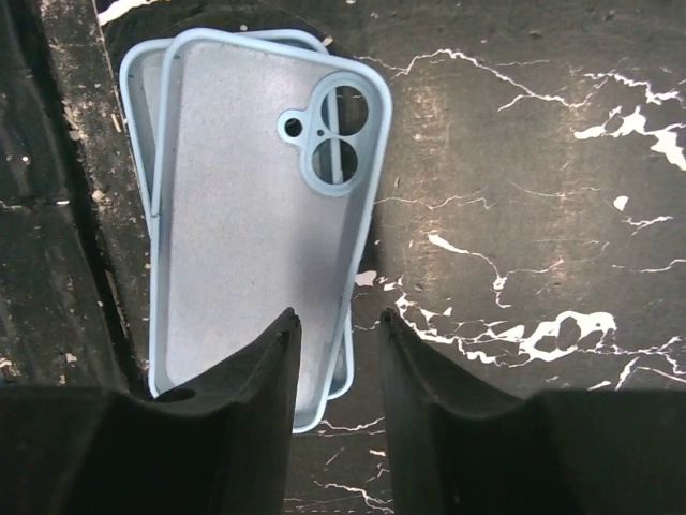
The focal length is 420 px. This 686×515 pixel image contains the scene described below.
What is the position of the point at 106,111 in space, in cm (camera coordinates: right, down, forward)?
(-9.4, -6.0, 16.5)

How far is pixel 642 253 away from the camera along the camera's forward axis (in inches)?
7.00

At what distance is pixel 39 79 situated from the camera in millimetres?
161

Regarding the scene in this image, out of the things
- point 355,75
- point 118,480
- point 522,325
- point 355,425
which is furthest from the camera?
point 355,425

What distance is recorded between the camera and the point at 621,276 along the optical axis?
0.181 meters

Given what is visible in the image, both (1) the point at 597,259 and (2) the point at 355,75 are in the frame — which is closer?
(2) the point at 355,75

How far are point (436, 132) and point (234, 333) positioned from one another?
118mm

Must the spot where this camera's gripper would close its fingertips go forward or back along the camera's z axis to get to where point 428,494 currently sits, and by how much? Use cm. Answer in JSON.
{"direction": "back", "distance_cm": 7.8}

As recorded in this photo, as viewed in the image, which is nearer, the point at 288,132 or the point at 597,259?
the point at 288,132

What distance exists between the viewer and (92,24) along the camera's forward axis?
0.508 ft

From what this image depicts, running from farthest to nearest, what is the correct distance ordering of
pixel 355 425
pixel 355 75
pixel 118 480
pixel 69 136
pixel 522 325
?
pixel 355 425, pixel 522 325, pixel 69 136, pixel 355 75, pixel 118 480

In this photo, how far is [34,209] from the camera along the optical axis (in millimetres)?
178

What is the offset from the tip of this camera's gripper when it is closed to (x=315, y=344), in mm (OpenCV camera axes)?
(-11, 16, 34)

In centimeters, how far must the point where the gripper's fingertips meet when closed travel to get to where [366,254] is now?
3.9

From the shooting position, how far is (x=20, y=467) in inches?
1.20

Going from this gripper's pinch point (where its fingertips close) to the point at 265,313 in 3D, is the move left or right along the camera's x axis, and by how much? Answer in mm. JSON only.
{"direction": "left", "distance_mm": 32}

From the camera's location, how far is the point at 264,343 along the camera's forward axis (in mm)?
108

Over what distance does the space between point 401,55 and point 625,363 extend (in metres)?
0.173

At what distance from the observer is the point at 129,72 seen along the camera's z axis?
0.486 feet

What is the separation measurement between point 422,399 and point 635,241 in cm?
15.3

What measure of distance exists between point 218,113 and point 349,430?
16.0 centimetres

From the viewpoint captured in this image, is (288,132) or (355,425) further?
(355,425)

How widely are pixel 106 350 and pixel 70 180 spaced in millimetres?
82

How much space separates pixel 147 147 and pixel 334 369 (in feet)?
0.399

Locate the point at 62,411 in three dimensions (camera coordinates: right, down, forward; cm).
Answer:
(-2.2, 1.2, 3.3)

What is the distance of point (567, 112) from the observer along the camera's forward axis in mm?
158

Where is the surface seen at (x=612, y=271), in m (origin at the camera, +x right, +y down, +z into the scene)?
(0.117, 0.004, 0.181)
